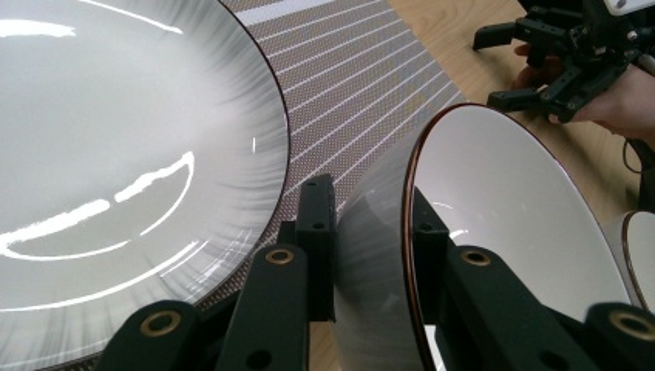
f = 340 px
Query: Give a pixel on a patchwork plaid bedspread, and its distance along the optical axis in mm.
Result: There isn't a patchwork plaid bedspread in this view.
